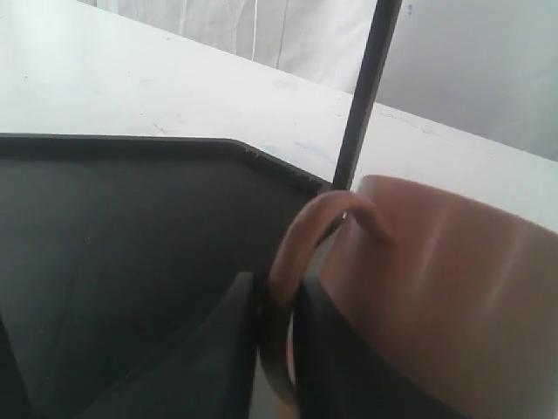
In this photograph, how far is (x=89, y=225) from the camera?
9.07 inches

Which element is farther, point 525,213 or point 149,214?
point 525,213

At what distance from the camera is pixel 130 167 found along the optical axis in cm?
28.6

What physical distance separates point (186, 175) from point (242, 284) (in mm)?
197

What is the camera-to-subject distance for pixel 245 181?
0.29 metres

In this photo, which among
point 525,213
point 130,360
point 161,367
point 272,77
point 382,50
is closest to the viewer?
point 161,367

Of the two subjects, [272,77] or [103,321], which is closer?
[103,321]

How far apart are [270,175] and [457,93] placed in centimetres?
34.2

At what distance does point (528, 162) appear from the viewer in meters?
0.41

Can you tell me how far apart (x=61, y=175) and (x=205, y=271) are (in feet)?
0.39

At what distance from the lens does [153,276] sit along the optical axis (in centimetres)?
20.7

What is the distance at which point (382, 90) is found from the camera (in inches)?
22.86

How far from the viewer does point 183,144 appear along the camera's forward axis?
306 millimetres

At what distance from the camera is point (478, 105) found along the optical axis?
53.1cm

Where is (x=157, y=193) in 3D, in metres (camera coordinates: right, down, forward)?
(-0.074, 0.000, 0.266)

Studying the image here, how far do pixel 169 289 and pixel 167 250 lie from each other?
27mm

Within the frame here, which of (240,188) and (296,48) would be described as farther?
(296,48)

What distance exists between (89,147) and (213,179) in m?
0.09

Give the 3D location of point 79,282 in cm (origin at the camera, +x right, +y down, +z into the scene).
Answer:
(-9.0, 4.1, 19.7)

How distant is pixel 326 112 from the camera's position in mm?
451

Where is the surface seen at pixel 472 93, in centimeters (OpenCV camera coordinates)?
(23.8, -12.0, 52.8)

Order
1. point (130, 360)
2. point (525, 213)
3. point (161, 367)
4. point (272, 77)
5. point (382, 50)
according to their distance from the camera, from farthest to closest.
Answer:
point (272, 77) → point (525, 213) → point (382, 50) → point (130, 360) → point (161, 367)

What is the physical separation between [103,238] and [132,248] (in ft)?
0.05
